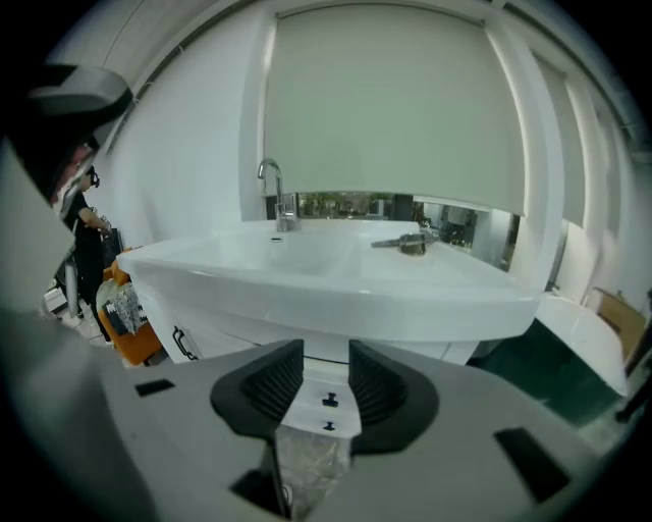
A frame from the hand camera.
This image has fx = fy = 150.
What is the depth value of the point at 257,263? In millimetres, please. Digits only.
547
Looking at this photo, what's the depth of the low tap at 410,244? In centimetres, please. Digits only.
31.1
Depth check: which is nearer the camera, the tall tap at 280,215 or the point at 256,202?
tall tap at 280,215
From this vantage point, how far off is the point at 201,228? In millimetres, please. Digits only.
726
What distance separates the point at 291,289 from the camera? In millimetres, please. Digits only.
138
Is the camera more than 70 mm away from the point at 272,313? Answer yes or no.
yes
